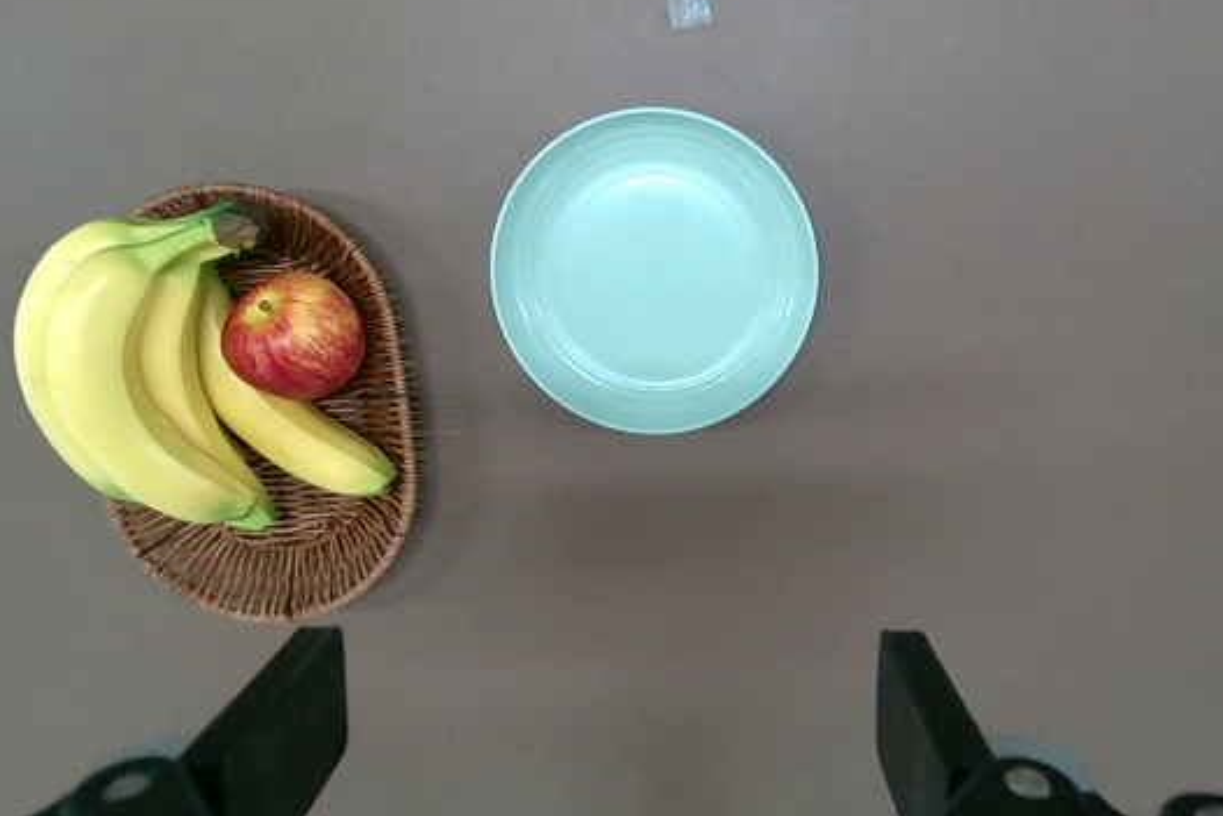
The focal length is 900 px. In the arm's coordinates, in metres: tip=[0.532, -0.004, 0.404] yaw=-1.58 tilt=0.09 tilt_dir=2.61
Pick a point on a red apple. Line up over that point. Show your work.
Red apple: pixel (296, 333)
Where the gripper would land: (685, 298)
Offset right in the image ≈ -0.225 m
Offset up in the image ≈ -0.009 m
Image right, in the arm's axes = (cos(yaw), sin(yaw)) = (cos(-1.58), sin(-1.58)) = (-0.009, -1.000)
Image up, in the arm's axes = (-sin(yaw), cos(yaw)) = (1.000, -0.009)
Move = offset right · image right + offset up · image up = -0.225 · (-0.009, -1.000) + (-0.009) · (1.000, -0.009) = (-0.007, 0.225) m
New position = tip + move = (0.532, -0.004) + (-0.007, 0.225) = (0.525, 0.221) m
Length of the move = √((-0.007)² + 0.225²) = 0.225 m
Lined up before the move (within 0.02 m)? 0.225 ≥ 0.02, so no
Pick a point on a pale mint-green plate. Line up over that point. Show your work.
Pale mint-green plate: pixel (654, 270)
Where the gripper would land: (685, 298)
Offset right in the image ≈ -0.019 m
Offset up in the image ≈ 0.018 m
Image right, in the arm's axes = (cos(yaw), sin(yaw)) = (cos(-1.58), sin(-1.58)) = (-0.009, -1.000)
Image up, in the arm's axes = (-sin(yaw), cos(yaw)) = (1.000, -0.009)
Move = offset right · image right + offset up · image up = -0.019 · (-0.009, -1.000) + 0.018 · (1.000, -0.009) = (0.018, 0.019) m
New position = tip + move = (0.532, -0.004) + (0.018, 0.019) = (0.550, 0.015) m
Length of the move = √(0.018² + 0.019²) = 0.026 m
Lined up before the move (within 0.02 m)? 0.026 ≥ 0.02, so no
